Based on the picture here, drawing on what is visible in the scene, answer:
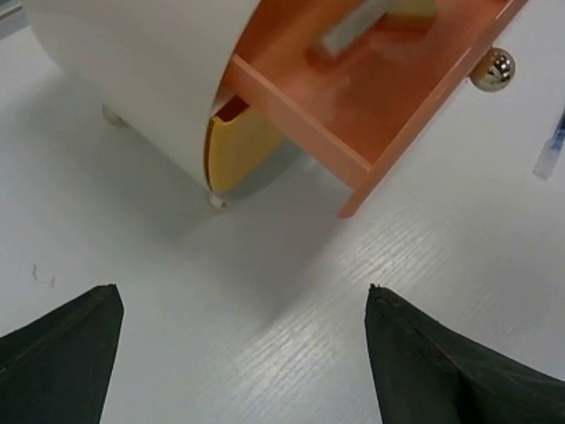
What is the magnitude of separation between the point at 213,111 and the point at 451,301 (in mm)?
276

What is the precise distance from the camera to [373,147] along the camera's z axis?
0.29m

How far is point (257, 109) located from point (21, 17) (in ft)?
1.21

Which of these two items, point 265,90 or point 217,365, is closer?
point 265,90

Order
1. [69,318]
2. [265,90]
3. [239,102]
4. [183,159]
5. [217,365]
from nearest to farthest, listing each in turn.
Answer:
[69,318], [265,90], [239,102], [183,159], [217,365]

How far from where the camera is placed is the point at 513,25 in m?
0.60

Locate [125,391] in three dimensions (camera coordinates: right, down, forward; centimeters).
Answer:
(-11.7, 13.3, 39.2)

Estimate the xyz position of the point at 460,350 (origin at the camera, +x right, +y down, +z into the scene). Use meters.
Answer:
(0.032, 0.025, 0.097)

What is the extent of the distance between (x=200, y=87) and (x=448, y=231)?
0.947 ft

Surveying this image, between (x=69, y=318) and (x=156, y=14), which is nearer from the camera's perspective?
(x=69, y=318)

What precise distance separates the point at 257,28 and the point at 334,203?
20.6 cm

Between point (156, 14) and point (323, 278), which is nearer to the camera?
point (156, 14)

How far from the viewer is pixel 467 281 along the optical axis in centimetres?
46.6

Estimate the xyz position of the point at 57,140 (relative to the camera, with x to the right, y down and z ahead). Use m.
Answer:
(-0.198, -0.063, 0.469)

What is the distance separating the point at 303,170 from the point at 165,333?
0.19m

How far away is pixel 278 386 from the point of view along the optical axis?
0.41 m

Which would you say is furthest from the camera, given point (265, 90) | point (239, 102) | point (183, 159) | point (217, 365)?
point (217, 365)

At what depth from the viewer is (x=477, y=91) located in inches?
21.77

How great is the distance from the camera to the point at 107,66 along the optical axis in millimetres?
328

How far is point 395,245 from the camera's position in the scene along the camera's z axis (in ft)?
1.55

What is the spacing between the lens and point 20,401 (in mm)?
88

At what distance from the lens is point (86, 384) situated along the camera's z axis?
12.2 centimetres

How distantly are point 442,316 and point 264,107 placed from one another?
0.864ft
